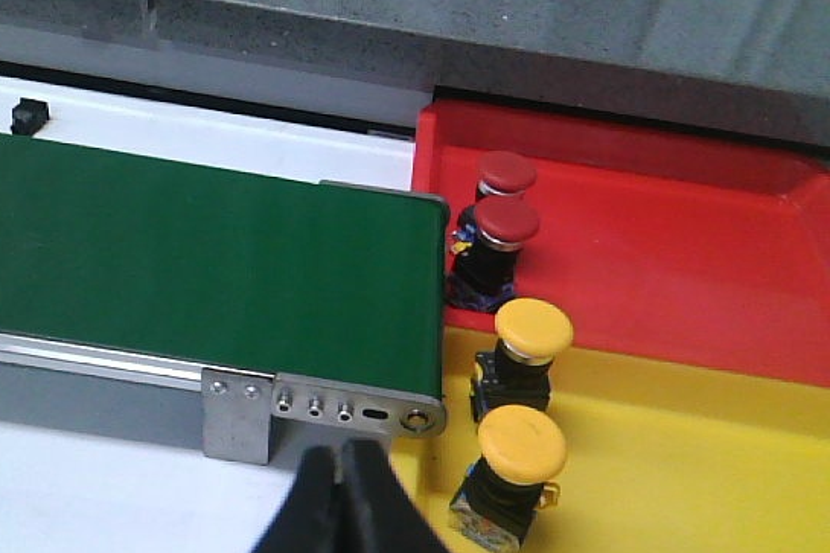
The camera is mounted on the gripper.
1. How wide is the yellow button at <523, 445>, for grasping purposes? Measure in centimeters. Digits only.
3.6
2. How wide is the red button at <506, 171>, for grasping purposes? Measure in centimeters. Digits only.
3.5
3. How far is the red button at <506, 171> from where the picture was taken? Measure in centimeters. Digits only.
46.0
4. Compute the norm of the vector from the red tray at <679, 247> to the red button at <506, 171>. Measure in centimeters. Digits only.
17.2
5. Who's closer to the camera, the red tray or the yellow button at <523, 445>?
yellow button
